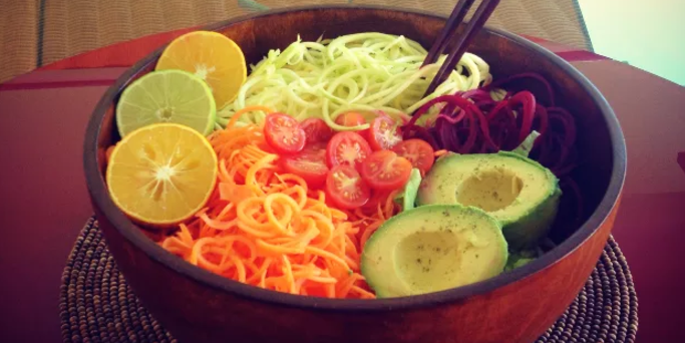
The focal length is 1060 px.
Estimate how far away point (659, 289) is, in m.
0.58
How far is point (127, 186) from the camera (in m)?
0.57
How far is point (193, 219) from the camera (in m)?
0.57
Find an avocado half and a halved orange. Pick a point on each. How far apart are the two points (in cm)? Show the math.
Avocado half: at (497, 192), depth ≈ 59.1 cm
Halved orange: at (161, 174), depth ≈ 57.9 cm
Difference in the image plane ≈ 18.5 cm
Depth difference = 59.1 - 57.9 = 1.2 cm
Distance = √(difference in the image plane² + depth difference²) = √(18.5² + 1.2²) = 18.5 cm
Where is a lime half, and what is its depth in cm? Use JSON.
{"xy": [166, 102], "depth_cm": 62.3}
